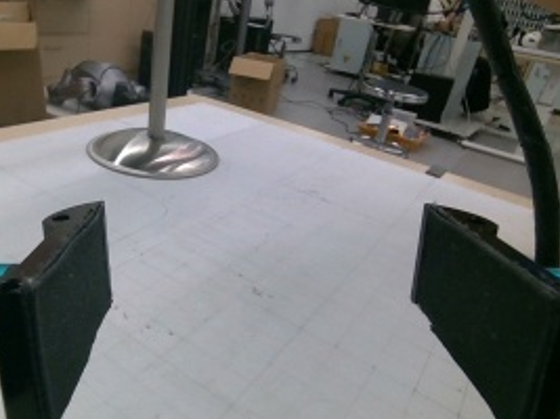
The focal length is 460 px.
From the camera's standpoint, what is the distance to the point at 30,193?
0.370 m

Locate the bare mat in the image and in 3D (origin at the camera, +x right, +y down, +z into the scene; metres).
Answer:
(256, 313), at (-0.016, 0.067, 0.294)

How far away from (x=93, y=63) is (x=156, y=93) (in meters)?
2.332

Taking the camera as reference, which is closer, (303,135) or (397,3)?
(303,135)

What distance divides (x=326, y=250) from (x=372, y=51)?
3.613m

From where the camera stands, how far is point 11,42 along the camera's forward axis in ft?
6.173

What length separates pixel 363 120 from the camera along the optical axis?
3.161 m

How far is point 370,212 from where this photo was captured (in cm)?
47.2

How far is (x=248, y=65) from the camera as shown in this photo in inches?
114.88

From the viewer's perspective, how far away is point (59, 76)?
2749mm

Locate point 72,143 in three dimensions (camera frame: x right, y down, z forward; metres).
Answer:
(-0.234, -0.075, 0.488)

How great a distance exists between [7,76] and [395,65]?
2847 mm

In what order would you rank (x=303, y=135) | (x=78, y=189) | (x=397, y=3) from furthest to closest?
(x=397, y=3), (x=303, y=135), (x=78, y=189)

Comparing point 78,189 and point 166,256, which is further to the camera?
point 78,189

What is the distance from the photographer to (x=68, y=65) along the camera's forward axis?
277.2 cm

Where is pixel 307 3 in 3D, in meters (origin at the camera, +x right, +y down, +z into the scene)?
(0.242, -1.935, 4.324)

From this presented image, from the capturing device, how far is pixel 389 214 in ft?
1.568

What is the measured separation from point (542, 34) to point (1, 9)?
3.267 meters
